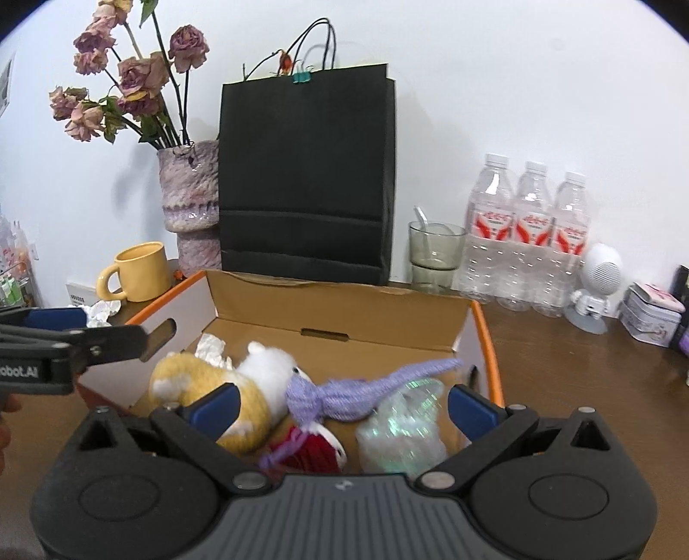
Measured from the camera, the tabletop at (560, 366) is 33 centimetres away.
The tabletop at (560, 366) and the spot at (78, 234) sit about 129 centimetres from each other.
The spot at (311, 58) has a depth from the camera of 40 centimetres.
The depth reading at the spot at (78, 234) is 77 centimetres.
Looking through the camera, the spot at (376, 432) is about 20 centimetres away.
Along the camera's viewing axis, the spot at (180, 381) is 21 centimetres out.
